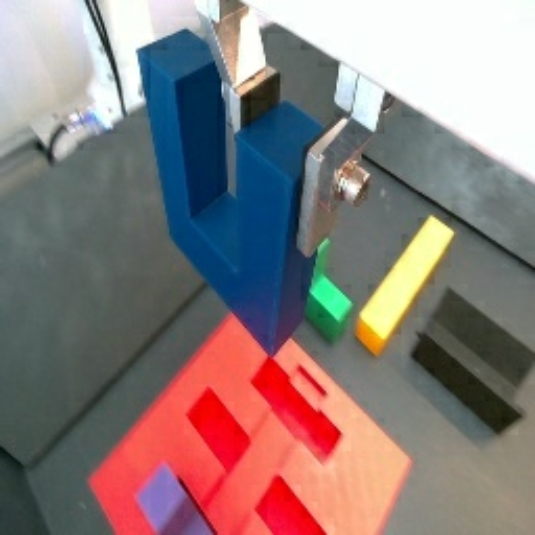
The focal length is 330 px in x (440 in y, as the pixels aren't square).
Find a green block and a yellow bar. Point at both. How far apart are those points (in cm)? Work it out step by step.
Green block: pixel (329, 310), depth ≈ 42.7 cm
Yellow bar: pixel (391, 301), depth ≈ 44.0 cm
Gap in the image plane ≈ 8.8 cm
Depth gap = 44.0 − 42.7 = 1.3 cm
Total distance = √(gap in the image plane² + depth gap²) = √(8.8² + 1.3²) = 8.9 cm
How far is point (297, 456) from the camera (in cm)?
33.3
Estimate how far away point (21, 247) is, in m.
0.367
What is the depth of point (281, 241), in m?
0.142
